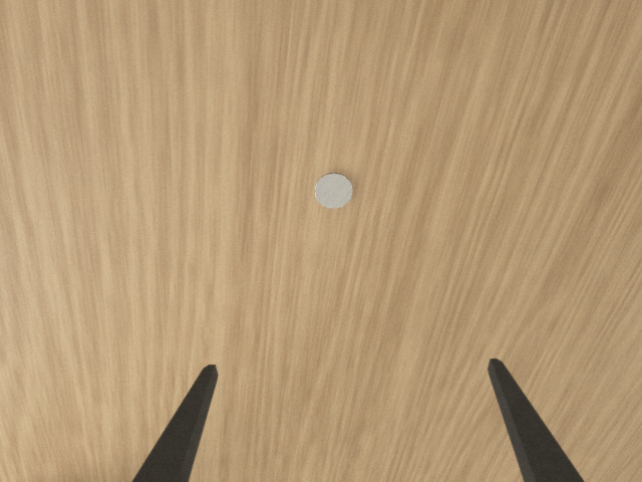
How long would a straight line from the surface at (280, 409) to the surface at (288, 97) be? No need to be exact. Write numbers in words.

Twenty-five centimetres.

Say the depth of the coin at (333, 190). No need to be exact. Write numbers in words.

Twenty-seven centimetres.

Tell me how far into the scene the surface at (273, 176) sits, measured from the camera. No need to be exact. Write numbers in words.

Twenty-seven centimetres.

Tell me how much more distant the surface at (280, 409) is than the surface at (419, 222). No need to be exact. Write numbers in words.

Eight centimetres.

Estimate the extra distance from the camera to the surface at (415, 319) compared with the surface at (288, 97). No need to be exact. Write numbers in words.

Eight centimetres.

